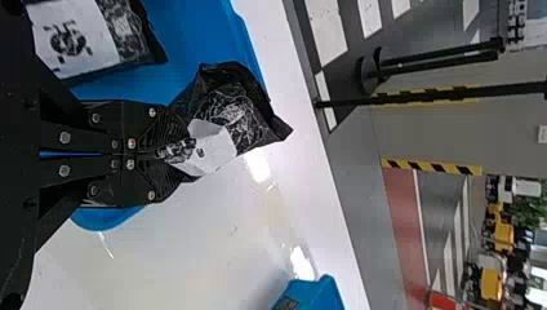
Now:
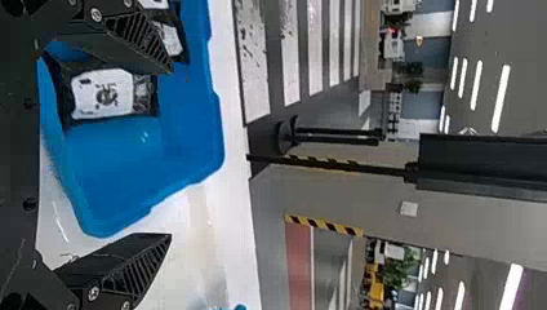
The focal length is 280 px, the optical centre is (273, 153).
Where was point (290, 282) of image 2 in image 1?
[396, 228]
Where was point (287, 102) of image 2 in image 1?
[366, 33]
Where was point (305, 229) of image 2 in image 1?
[406, 173]
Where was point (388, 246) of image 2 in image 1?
[518, 181]
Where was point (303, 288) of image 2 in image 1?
[411, 234]
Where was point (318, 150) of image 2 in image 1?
[411, 81]
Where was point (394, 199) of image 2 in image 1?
[527, 125]
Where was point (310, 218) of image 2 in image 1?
[411, 161]
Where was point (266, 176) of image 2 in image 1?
[352, 121]
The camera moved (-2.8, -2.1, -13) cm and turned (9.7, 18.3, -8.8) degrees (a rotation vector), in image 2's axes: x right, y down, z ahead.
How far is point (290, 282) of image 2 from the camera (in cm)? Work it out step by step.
In image 1: (396, 228)
Lens distortion: small
Corrected for the turn = (396, 228) rotated by (-9.7, -18.3, 8.8) degrees = (288, 285)
Shift in y = 285 - 282 = 3 px, too small to triangulate
Estimated depth ≈ 328.6 cm
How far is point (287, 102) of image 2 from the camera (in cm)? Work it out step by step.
In image 1: (366, 33)
Lens distortion: small
Corrected for the turn = (366, 33) rotated by (-9.7, -18.3, 8.8) degrees = (283, 98)
Shift in x = 283 - 287 = -4 px, too small to triangulate
Estimated depth ≈ 275.6 cm
